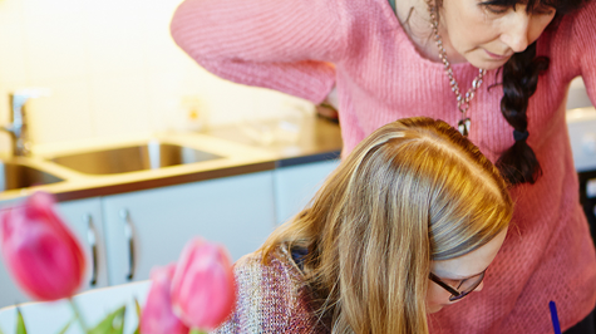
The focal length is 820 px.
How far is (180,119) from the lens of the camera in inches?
97.8

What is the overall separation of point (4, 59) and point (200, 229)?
764 millimetres

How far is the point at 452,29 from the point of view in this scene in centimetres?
106

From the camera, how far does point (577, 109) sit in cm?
239

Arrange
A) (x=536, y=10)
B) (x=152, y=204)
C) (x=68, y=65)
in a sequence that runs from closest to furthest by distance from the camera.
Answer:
1. (x=536, y=10)
2. (x=152, y=204)
3. (x=68, y=65)

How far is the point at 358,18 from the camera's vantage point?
115 centimetres

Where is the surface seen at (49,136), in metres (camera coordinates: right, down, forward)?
(-0.71, -0.09, 2.36)

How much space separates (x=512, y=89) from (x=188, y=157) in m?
1.33

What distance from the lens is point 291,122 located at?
8.49 feet

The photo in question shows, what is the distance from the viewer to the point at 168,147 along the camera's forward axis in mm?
2393

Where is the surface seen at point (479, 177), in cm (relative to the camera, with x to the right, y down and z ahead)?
(23, 1, 100)

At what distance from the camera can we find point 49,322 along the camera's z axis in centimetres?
113

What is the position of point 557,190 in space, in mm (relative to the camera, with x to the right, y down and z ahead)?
(412, 37, 1278)

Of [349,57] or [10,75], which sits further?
[10,75]

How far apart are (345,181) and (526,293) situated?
1.45ft

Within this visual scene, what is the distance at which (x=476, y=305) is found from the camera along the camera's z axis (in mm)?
1234

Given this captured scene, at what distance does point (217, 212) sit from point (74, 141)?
0.61 metres

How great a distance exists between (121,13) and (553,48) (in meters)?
1.53

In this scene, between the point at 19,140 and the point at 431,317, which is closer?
the point at 431,317

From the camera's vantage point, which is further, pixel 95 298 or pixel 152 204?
pixel 152 204

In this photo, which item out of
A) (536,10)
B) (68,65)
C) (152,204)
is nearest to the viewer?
(536,10)

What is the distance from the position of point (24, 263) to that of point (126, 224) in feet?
5.13

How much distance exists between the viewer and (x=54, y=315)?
1128mm
